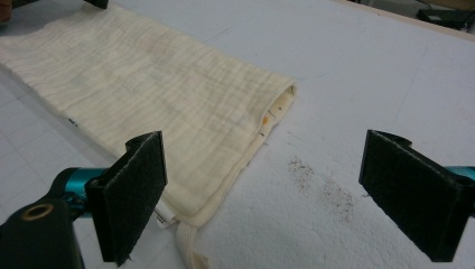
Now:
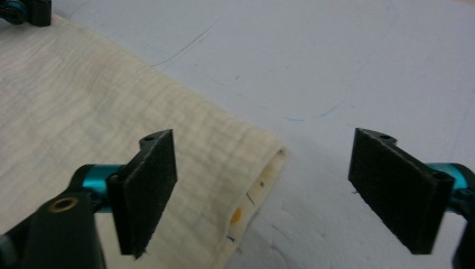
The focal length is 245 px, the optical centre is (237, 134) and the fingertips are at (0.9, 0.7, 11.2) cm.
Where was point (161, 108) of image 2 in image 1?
[209, 60]
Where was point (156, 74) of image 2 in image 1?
[202, 43]
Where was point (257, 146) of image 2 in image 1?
[279, 79]
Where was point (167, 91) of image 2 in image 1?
[212, 52]
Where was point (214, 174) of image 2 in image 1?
[250, 95]
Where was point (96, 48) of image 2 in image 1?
[153, 26]
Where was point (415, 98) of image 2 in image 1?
[380, 71]
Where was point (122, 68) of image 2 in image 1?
[177, 38]
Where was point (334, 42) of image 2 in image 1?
[323, 39]
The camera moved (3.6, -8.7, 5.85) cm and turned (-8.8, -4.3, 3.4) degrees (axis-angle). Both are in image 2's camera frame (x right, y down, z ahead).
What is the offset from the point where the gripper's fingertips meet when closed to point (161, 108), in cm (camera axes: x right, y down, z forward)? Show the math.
Same point in image 1: (209, 60)
Lens distortion: small
Corrected for the turn = (209, 60) rotated by (8.8, 4.3, -3.4) degrees = (221, 19)
Disparity in y = 19 - 108 = -89 px
Pixels from centre = 19 - 134 = -115 px
Depth = (focal length × move down - pixels from centre × move ahead) / disparity = (245 × (-8.7) - (-115) × 5.85) / (-89) = (-2131.5 - (-672.75)) / (-89) = -1458.75 / (-89) = 16.4 cm
Right of the camera = (x - centre x) × depth / focal length = (161 - 237) × 16.4 / 245 = -5.1 cm
Down from the camera = (y - centre y) × depth / focal length = (108 - 134) × 16.4 / 245 = -1.7 cm
Offset = (right, down, depth) - fingertips = (-5.1, -1.7, 16.4) - (0.9, 0.7, 11.2) = (-6.0, -2.4, 5.2) cm
Would the fingertips close on that exact spot? no
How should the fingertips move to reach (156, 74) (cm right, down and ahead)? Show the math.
Same point in image 1: (202, 43)
Lens distortion: small
Corrected for the turn = (202, 43) rotated by (8.8, 4.3, -3.4) degrees = (212, 0)
Disparity in y = 0 - 74 = -74 px
Pixels from centre = 0 - 134 = -134 px
Depth = (focal length × move down - pixels from centre × move ahead) / disparity = (245 × (-8.7) - (-134) × 5.85) / (-74) = (-2131.5 - (-783.9)) / (-74) = -1347.6 / (-74) = 18.2 cm
Right of the camera = (x - centre x) × depth / focal length = (156 - 237) × 18.2 / 245 = -6.0 cm
Down from the camera = (y - centre y) × depth / focal length = (74 - 134) × 18.2 / 245 = -4.5 cm
Offset = (right, down, depth) - fingertips = (-6.0, -4.5, 18.2) - (0.9, 0.7, 11.2) = (-6.9, -5.2, 7.0) cm
Would the fingertips close on that exact spot? no
